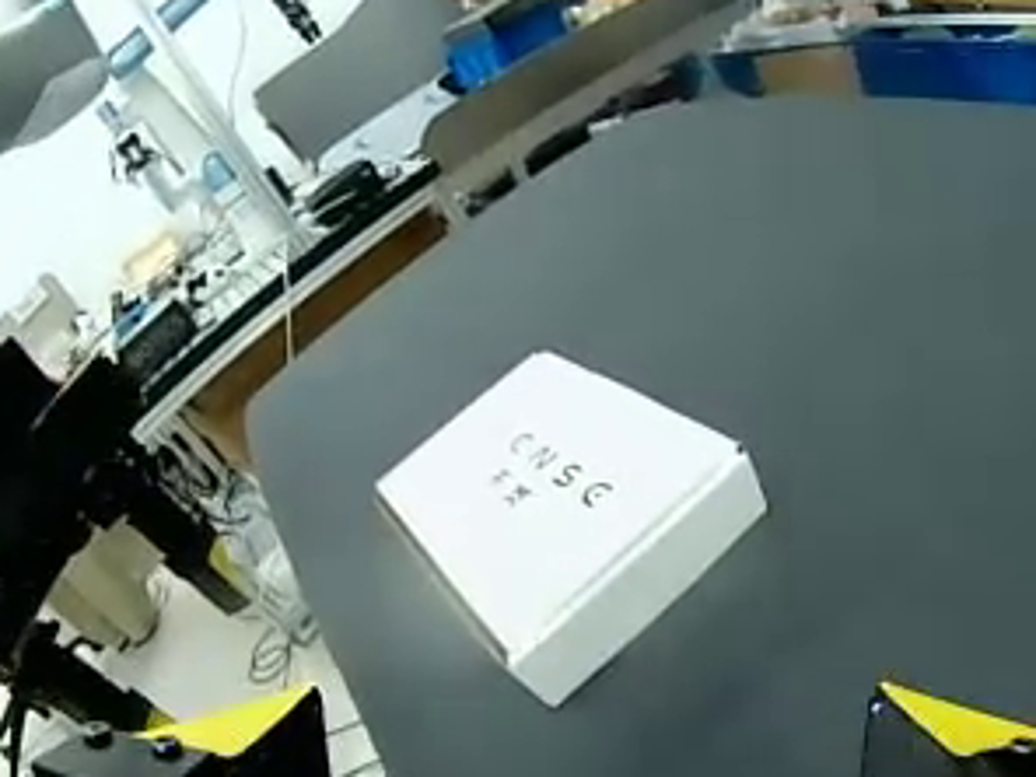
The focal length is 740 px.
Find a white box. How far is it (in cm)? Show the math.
Pixel: (568, 505)
Opposite edges: (458, 601), (675, 413)
Size in the image = √((675 − 458)² + (601 − 413)²) = 287 px
Actual size ≈ 13.6 cm
Distance = focal length × actual size / size in the image = 740 × 13.6 / 287 = 35.1 cm
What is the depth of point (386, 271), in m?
1.618
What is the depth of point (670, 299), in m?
0.534
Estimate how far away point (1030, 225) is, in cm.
40.6
